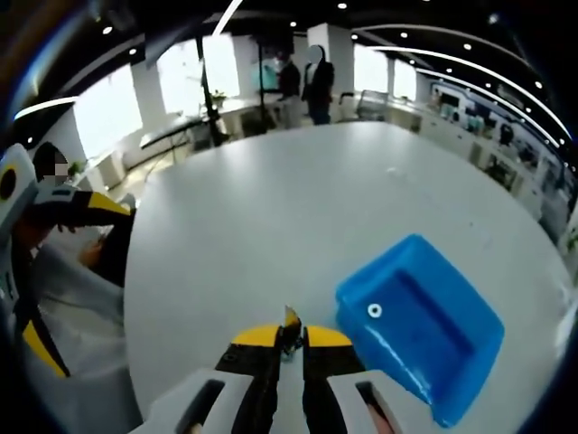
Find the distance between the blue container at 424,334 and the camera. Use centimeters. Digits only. 14.3
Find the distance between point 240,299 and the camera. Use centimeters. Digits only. 19.5
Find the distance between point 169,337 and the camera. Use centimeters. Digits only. 15.5
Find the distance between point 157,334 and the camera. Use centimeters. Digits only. 15.6
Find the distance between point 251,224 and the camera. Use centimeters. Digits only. 28.2
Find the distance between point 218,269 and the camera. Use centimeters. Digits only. 22.4
